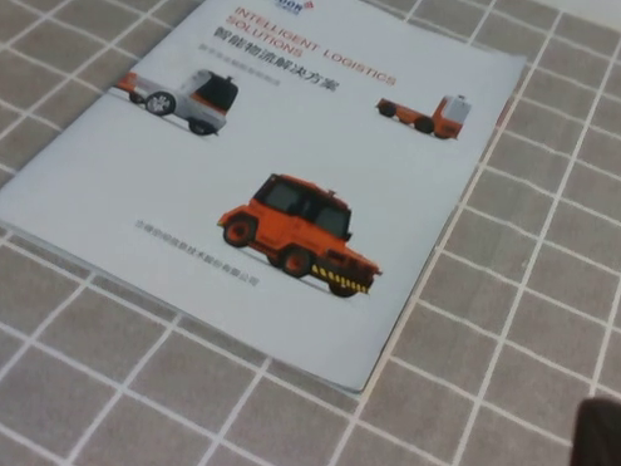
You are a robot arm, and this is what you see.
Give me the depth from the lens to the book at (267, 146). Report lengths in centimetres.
Approx. 45.2 cm
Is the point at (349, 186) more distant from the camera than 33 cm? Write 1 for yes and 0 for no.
1
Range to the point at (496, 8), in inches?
Approx. 22.9 in
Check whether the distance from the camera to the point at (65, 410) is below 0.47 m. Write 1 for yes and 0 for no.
1
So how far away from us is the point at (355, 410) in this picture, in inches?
Approx. 13.9 in
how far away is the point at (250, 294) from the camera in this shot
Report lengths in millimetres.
Approx. 385 mm
